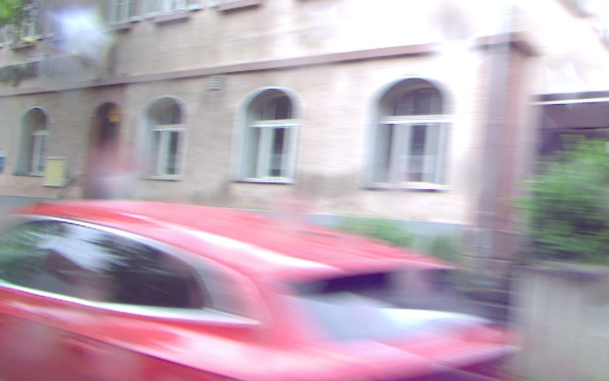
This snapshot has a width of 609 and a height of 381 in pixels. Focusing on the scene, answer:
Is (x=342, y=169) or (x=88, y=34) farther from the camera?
(x=88, y=34)

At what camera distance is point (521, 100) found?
30.9 feet

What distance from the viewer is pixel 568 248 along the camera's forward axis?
7.02 meters

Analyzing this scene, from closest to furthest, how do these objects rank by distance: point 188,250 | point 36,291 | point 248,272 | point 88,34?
point 248,272
point 188,250
point 36,291
point 88,34

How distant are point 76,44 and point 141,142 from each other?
3.85 m

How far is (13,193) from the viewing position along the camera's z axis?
756 inches

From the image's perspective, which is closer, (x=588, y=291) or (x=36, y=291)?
(x=36, y=291)

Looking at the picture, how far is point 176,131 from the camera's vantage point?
1522cm

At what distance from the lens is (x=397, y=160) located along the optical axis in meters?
10.9

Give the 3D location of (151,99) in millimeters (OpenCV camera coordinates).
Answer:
(-3216, -1871, 15389)

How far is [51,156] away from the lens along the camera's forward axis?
59.4 ft

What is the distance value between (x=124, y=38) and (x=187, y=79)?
9.25 feet

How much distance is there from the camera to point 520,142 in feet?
30.8

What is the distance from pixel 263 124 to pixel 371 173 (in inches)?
121

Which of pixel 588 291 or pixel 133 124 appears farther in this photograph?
pixel 133 124

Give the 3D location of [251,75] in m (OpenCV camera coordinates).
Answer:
(-0.93, -2.10, 13.18)

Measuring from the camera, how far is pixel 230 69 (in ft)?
44.5

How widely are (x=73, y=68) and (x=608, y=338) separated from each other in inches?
593

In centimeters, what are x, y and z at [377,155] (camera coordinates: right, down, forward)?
(125, -57, 1109)

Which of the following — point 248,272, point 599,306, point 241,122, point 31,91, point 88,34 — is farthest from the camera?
point 31,91

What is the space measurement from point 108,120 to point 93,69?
1.26 meters

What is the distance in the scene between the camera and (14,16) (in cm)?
1298

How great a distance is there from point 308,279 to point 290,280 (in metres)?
0.07
